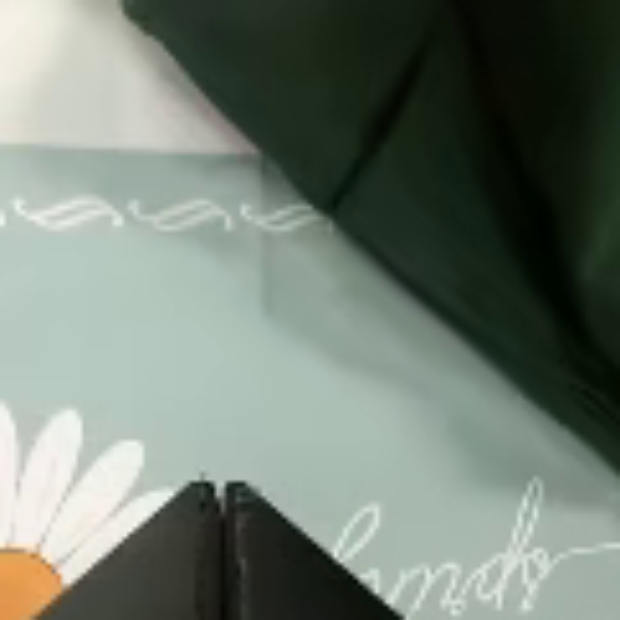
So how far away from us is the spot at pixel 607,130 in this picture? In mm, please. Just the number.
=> 386
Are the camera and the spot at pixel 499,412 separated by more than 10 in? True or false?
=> true
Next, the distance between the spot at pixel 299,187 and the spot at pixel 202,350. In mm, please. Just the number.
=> 59
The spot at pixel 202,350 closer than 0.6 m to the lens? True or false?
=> true
